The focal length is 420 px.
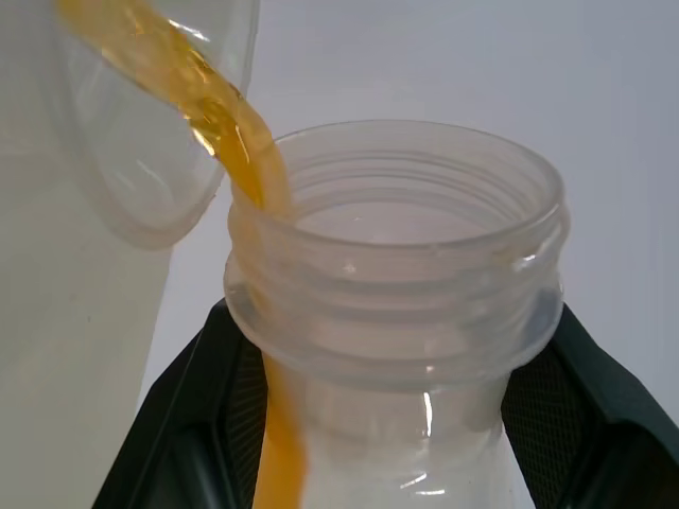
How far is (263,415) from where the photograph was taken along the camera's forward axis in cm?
7.7

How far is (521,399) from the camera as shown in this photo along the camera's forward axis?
0.073 meters

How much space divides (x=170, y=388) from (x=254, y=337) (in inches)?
0.61

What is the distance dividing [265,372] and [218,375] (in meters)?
0.012

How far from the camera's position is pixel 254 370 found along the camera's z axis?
0.230ft

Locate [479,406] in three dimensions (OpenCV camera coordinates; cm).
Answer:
(2.7, 2.8, 7.6)

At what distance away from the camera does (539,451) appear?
71mm

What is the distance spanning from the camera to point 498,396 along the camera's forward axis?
76mm

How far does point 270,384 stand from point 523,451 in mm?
47

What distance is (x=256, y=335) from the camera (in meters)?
0.073

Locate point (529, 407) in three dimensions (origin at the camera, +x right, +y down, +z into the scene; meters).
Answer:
(0.034, 0.027, 0.072)

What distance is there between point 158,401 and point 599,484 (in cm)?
6.8

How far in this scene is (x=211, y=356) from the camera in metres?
0.067

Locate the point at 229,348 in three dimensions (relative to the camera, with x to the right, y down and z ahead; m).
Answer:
(-0.017, 0.015, 0.068)

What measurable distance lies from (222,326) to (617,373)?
64 millimetres

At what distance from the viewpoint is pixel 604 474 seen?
0.062 m

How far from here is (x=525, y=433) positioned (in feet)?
0.241
